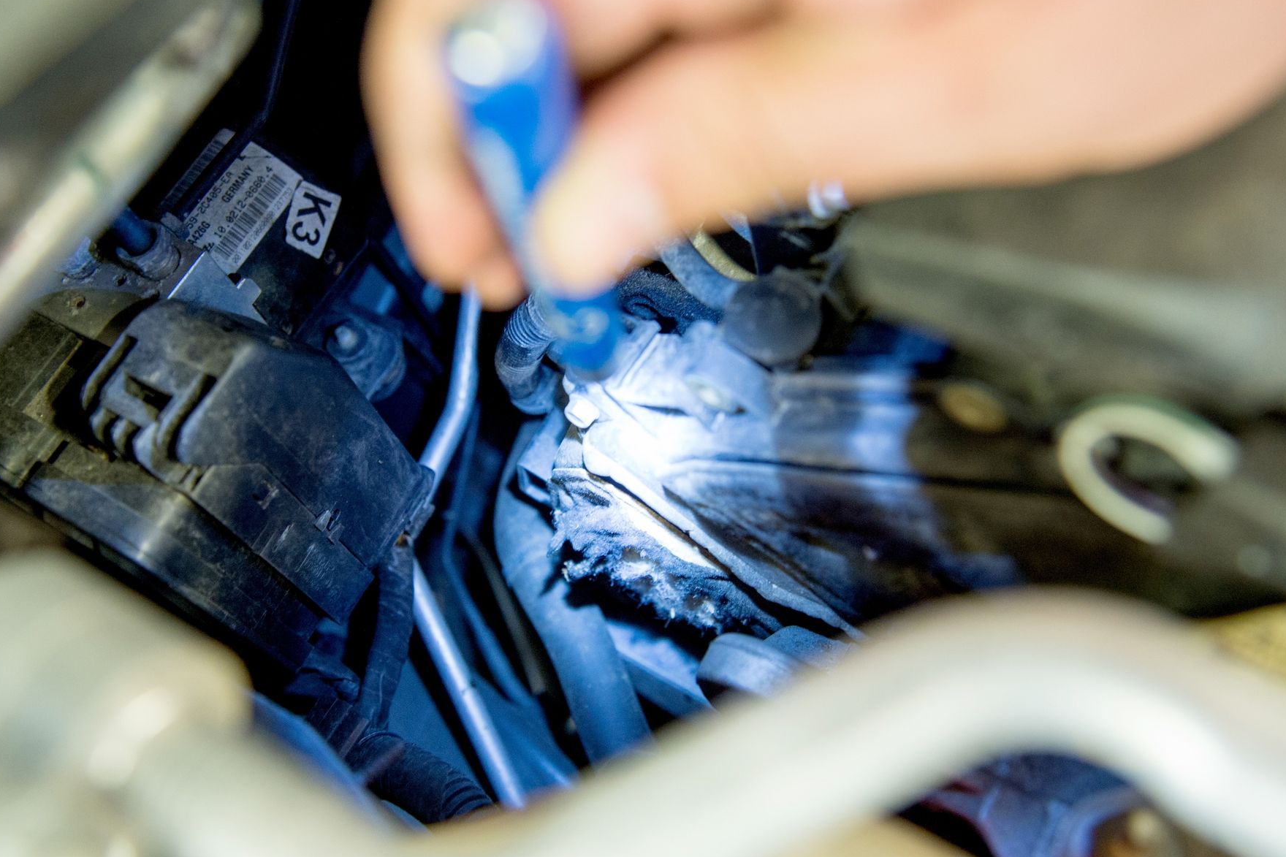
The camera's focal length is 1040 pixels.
- Tell me how far into the scene the spot at (x=85, y=126) sits, measured from the camera. (Unit: centimetres)
= 20.4
- From where the camera stands, is the blue plastic part at pixel (x=525, y=149) or the white barcode label at pixel (x=241, y=207) closer?
= blue plastic part
- What's the distance from my viewpoint to the spot at (x=967, y=223) in centimetres?
= 21.8
- Estimate the distance that separates the blue plastic part at pixel (x=525, y=149) and the white barcode label at pixel (x=241, y=207). (Unit: centimetres)
= 27.2
- How far does the camera sit from the spot at (x=1175, y=736) in centimetres?
= 17.1
